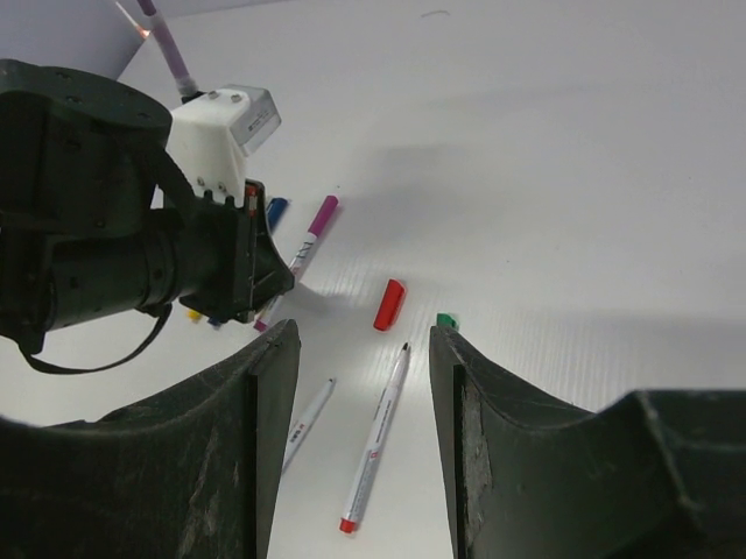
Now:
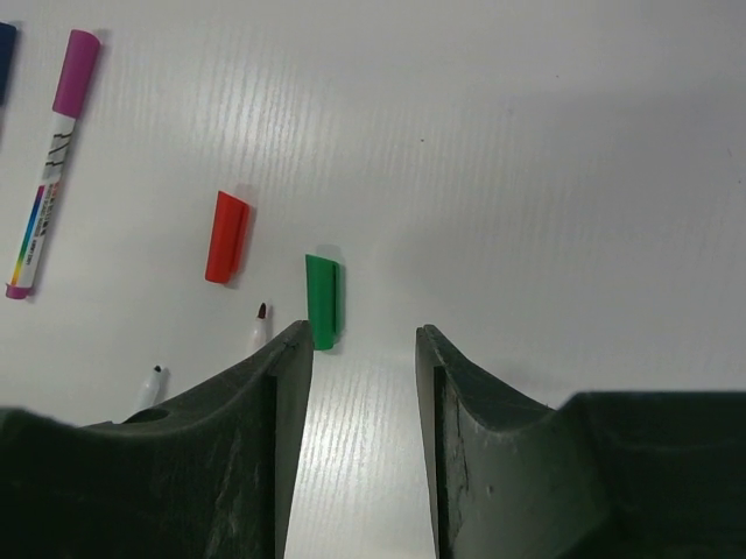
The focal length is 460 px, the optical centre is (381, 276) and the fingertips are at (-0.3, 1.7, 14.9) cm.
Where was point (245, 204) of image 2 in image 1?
[403, 287]
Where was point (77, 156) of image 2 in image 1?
[313, 255]
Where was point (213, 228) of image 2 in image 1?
[383, 299]
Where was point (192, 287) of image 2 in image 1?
[365, 332]
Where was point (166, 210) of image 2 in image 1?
[356, 288]
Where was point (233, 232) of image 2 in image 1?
[394, 302]
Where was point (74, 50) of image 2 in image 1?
[327, 204]
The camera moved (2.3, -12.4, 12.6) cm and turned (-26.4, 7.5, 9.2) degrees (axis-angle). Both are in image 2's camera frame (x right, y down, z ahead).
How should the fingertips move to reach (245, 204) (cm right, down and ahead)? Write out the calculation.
Same point in image 1: (403, 287)
Lens distortion: small
Without the rotation = (403, 287) rotated by (26.4, -7.5, -9.2) degrees = (324, 63)
Disparity in y = 63 − 204 = -141 px
Pixels from centre = 63 − 276 = -213 px
Depth = (focal length × move down − pixels from centre × move ahead) / disparity = (460 × (-12.4) − (-213) × 12.6) / (-141) = (-5704 − (-2683.8)) / (-141) = -3020.2 / (-141) = 21.4 cm
Right of the camera = (x − centre x) × depth / focal length = (245 − 381) × 21.4 / 460 = -6.3 cm
Down from the camera = (y − centre y) × depth / focal length = (204 − 276) × 21.4 / 460 = -3.3 cm
Offset = (right, down, depth) − fingertips = (-6.3, -3.3, 21.4) − (-0.3, 1.7, 14.9) = (-6.0, -5.0, 6.5) cm
Between the fingers? no
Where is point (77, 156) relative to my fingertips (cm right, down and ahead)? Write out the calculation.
Same point in image 1: (313, 255)
Lens distortion: small
Without the rotation = (313, 255) rotated by (26.4, -7.5, -9.2) degrees = (213, 37)
Disparity in x = 213 − 77 = 136 px
Pixels from centre = 213 − 381 = -168 px
Depth = (focal length × move right − pixels from centre × move ahead) / disparity = (460 × 2.3 − (-168) × 12.6) / 136 = (1058 − (-2116.8)) / 136 = 3174.8 / 136 = 23.3 cm
Right of the camera ≈ -15.6 cm
Down from the camera ≈ -6.2 cm
Offset = (right, down, depth) − fingertips = (-15.6, -6.2, 23.3) − (-0.3, 1.7, 14.9) = (-15.3, -7.9, 8.4) cm
Between the fingers? no
